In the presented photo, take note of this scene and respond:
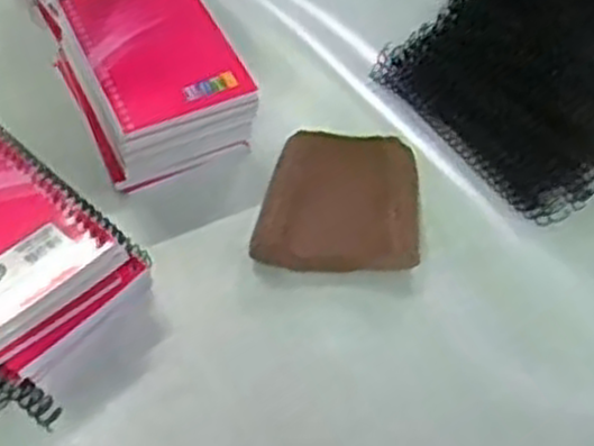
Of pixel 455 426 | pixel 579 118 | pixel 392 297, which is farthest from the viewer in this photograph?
pixel 579 118

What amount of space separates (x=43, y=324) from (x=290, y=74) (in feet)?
0.81

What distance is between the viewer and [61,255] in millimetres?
435

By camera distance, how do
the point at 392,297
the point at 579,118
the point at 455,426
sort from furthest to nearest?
the point at 579,118 > the point at 392,297 > the point at 455,426

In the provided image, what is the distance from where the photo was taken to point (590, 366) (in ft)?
1.47

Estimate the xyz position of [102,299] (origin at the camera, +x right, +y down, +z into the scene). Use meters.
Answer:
(-0.095, 0.037, 0.444)

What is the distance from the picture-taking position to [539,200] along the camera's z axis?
0.51 m

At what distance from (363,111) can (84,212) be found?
0.20 meters

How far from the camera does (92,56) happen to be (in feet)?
1.73

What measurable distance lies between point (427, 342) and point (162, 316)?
141 mm

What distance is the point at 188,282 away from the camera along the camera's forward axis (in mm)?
491

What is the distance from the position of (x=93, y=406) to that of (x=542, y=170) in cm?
27.9

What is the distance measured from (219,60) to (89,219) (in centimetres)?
13.6

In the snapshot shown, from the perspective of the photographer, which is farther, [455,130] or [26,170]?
[455,130]

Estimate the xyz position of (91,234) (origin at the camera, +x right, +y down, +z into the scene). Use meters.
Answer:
(-0.100, 0.005, 0.440)

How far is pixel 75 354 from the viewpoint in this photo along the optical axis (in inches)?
18.26

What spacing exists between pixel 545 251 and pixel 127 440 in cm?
24.4

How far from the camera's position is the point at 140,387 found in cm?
45.2

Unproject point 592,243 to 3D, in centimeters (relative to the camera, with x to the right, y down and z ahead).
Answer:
(16.7, 1.1, 49.6)

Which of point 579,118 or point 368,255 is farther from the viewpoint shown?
point 579,118

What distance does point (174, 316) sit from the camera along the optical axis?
0.48 metres

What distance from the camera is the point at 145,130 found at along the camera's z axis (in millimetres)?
494

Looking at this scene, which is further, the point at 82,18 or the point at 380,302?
the point at 82,18
